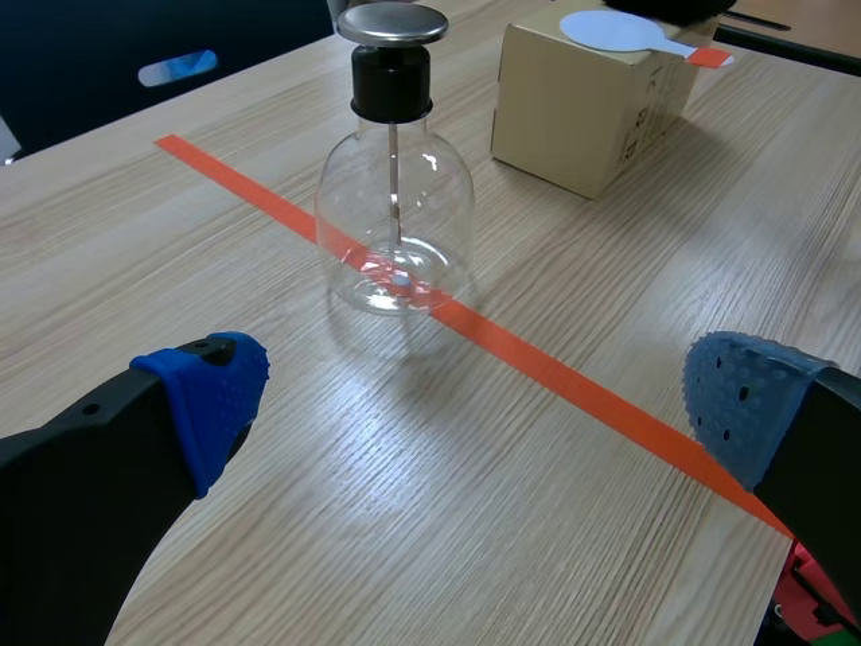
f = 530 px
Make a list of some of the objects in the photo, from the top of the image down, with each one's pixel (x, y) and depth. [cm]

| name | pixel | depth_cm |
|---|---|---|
| white round paddle | [597, 30] | 35.9 |
| black object | [775, 46] | 60.3 |
| orange tape strip | [705, 57] | 34.3 |
| black object | [69, 69] | 58.3 |
| black object | [390, 85] | 23.9 |
| cardboard box | [572, 116] | 37.5 |
| clear glass bottle | [394, 201] | 26.9 |
| orange tape strip | [653, 435] | 27.3 |
| black object | [811, 482] | 8.0 |
| black object | [88, 494] | 6.9 |

